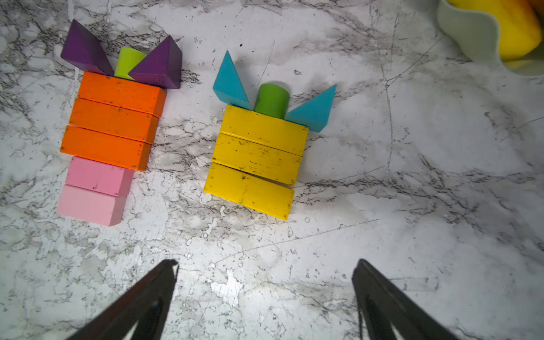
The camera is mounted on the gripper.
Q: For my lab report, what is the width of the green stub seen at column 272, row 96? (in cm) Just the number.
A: 3.5
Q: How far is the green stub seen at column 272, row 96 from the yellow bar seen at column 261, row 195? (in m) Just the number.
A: 0.098
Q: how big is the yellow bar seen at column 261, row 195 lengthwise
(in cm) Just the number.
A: 9.0
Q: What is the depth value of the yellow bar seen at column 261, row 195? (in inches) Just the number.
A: 7.7
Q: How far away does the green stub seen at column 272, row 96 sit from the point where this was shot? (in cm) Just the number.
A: 20.3
